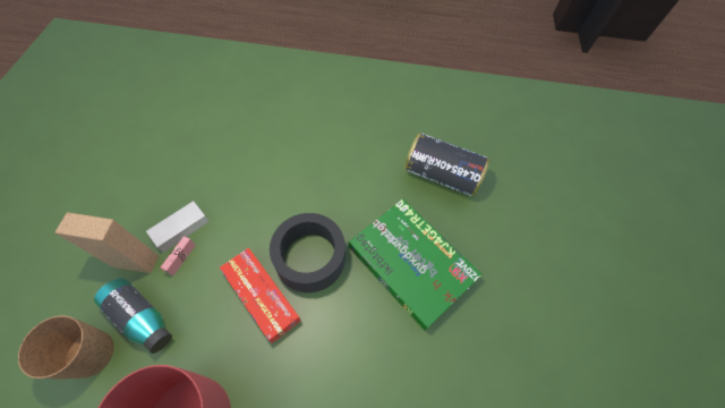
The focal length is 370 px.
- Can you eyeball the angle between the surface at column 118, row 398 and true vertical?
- 1°
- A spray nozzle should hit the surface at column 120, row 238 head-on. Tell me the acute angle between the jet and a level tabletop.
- 0°
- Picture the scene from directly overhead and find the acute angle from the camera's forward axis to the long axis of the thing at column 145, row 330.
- 55°
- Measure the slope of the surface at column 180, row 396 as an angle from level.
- 0°
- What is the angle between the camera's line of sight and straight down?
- 29°
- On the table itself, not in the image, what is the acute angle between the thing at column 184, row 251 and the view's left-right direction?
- 66°
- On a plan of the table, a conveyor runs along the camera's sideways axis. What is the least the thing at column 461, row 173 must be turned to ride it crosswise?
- 69°
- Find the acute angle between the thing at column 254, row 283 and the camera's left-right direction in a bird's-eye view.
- 50°
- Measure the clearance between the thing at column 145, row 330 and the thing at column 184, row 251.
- 4.0 cm
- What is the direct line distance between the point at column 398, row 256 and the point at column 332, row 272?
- 10.2 cm
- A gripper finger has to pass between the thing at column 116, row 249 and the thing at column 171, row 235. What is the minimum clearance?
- 0.8 cm
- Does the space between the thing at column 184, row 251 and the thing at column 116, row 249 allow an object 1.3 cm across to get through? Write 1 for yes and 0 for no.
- 1
